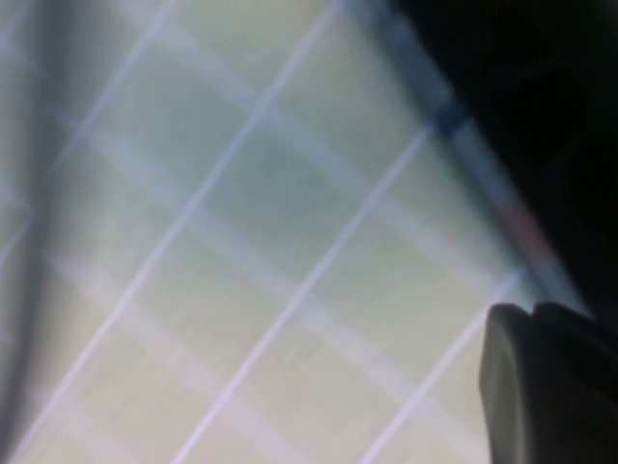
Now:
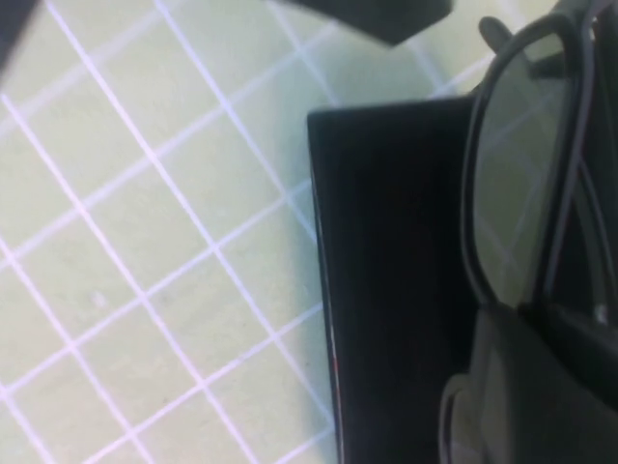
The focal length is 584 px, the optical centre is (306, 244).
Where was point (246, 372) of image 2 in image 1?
[349, 266]
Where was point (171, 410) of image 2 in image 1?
[269, 348]
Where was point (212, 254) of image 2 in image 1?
[254, 127]
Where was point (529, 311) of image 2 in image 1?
on the gripper
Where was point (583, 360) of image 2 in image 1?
on the gripper
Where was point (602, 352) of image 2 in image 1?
on the gripper
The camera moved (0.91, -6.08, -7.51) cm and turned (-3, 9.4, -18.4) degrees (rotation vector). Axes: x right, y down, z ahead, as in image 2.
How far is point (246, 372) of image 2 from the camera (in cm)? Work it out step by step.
Same point in image 1: (349, 266)
Lens distortion: small
Without the rotation = (349, 266) rotated by (3, -9.4, 18.4) degrees = (250, 233)
Disparity in y = 233 - 372 = -139 px
Pixels from centre = 233 - 244 = -11 px
Depth = (focal length · move down - pixels from centre · move ahead) / disparity = (584 · (-6.08) - (-11) · (-7.51)) / (-139) = (-3550.72 - 82.61) / (-139) = -3633.33 / (-139) = 26.1 cm
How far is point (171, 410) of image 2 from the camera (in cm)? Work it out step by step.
Same point in image 1: (269, 348)
Lens distortion: small
Without the rotation = (269, 348) rotated by (3, -9.4, 18.4) degrees = (146, 287)
Disparity in y = 287 - 410 = -123 px
Pixels from centre = 287 - 244 = 43 px
Depth = (focal length · move down - pixels from centre · move ahead) / disparity = (584 · (-6.08) - 43 · (-7.51)) / (-123) = (-3550.72 - (-322.93)) / (-123) = -3227.79 / (-123) = 26.2 cm
